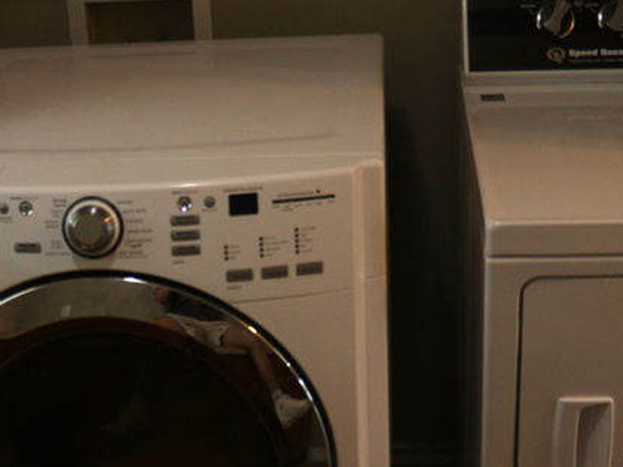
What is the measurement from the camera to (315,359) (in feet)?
4.12

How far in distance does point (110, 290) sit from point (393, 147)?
0.86 m

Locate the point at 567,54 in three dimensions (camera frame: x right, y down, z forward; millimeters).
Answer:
(371, -260, 1677)

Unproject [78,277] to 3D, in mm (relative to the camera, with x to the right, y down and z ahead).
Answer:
(-255, 48, 1229)

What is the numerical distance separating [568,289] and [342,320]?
252 mm

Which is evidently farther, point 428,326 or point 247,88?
point 428,326

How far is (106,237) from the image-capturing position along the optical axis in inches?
47.2

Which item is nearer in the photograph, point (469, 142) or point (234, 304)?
point (234, 304)

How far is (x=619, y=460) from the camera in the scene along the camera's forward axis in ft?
4.36

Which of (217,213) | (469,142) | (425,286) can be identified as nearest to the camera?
(217,213)

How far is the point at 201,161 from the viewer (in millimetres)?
1249

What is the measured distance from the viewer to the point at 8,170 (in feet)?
4.10

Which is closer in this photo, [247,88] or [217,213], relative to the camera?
[217,213]

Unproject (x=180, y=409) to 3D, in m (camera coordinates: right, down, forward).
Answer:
(-0.15, 0.21, 1.31)

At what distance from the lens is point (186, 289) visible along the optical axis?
1226 millimetres

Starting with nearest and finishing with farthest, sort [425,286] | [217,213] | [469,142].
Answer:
[217,213] < [469,142] < [425,286]

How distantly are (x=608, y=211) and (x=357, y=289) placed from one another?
0.28 m

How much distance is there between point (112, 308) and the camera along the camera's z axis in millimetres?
1223

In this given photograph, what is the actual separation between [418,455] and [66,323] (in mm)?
1097

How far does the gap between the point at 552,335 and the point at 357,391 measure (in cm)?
23

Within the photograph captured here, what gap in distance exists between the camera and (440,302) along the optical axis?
6.77 ft

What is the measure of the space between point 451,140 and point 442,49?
160mm

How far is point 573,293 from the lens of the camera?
1.26m
